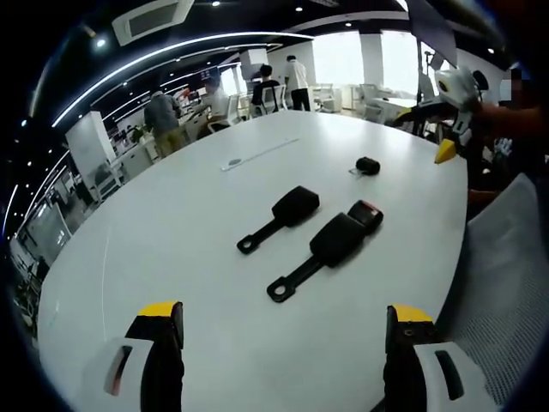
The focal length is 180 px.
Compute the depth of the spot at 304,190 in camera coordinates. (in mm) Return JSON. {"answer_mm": 323}
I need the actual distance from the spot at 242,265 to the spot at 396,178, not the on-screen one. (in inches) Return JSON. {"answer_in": 15.2}
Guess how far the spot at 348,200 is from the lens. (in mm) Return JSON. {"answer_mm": 334}
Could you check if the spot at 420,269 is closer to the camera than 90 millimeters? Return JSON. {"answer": false}
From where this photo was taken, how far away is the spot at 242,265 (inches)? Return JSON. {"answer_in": 10.3}
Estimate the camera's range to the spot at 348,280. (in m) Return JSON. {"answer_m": 0.221}
